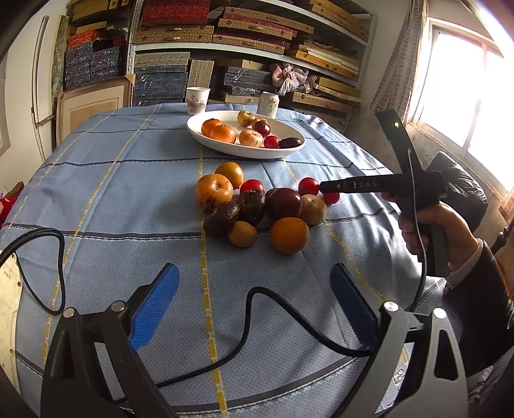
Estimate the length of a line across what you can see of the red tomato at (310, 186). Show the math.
Real span ≈ 3.0 cm
Endpoints: (298, 186), (319, 186)
Apparent span = 319 - 298 = 21 px
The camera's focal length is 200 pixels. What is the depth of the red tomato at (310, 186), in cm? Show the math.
Depth = focal length * real span / apparent span = 200 * 3.0 / 21 = 28.6 cm
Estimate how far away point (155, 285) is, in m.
0.084
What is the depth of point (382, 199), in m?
0.338
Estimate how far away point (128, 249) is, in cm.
16.5
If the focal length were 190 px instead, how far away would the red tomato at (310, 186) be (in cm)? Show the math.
Depth = focal length * real span / apparent span = 190 * 3.0 / 21 = 27.1 cm
